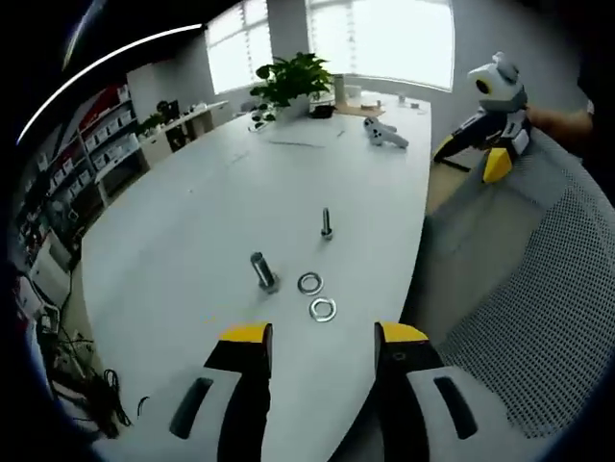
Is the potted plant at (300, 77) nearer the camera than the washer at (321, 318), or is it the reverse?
the washer
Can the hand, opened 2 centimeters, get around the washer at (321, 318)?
no
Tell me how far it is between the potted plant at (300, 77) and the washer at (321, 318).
0.963 meters
